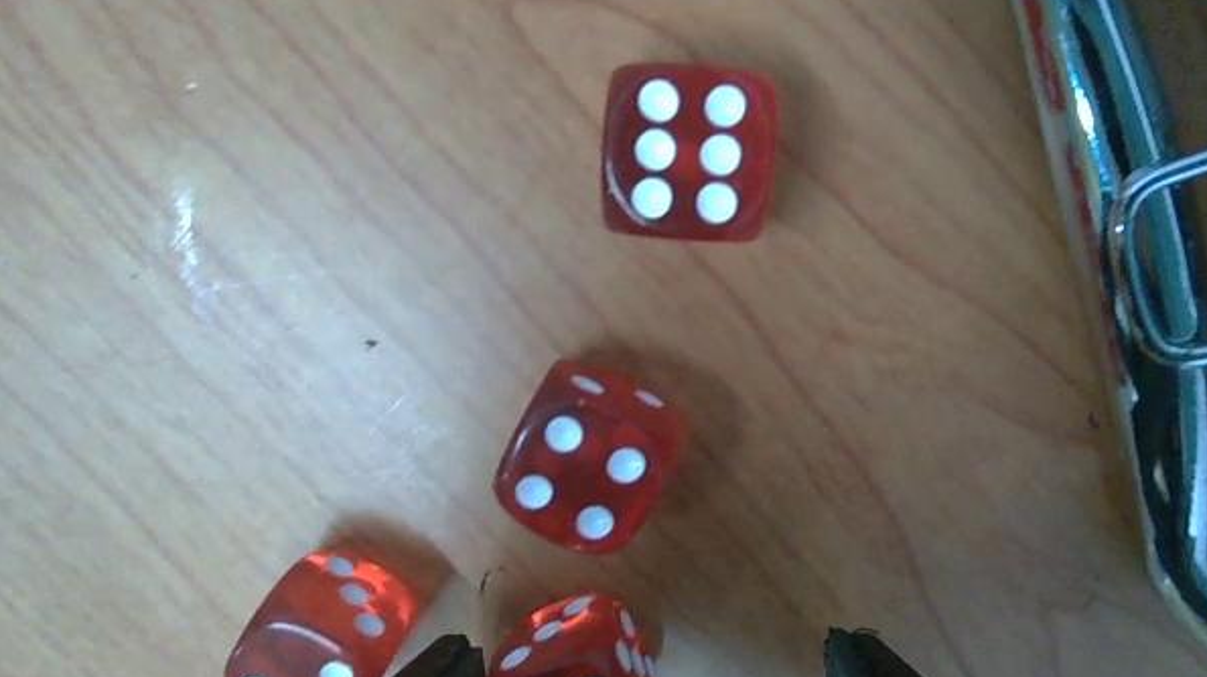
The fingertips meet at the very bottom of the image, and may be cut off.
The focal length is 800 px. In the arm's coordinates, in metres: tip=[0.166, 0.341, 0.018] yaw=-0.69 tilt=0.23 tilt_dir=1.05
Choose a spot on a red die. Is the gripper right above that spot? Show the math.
Red die: at (688, 153)
Where the gripper would land: (655, 675)
Gap right in the image ≈ 0.004 m
Gap up in the image ≈ 0.059 m
Image right, in the arm's axes = (cos(yaw), sin(yaw)) = (cos(-0.69), sin(-0.69)) = (0.771, -0.637)
Image up, in the arm's axes = (-sin(yaw), cos(yaw)) = (0.637, 0.771)
Move = gap right × image right + gap up × image up = 0.004 × (0.771, -0.637) + 0.059 × (0.637, 0.771) = (0.041, 0.043) m
Target = tip + move = (0.166, 0.341) + (0.041, 0.043) = (0.207, 0.384) m
Length of the move = √(0.041² + 0.043²) = 0.059 m
Lined up (within 0.02 m)? 0.059 ≥ 0.02, so no
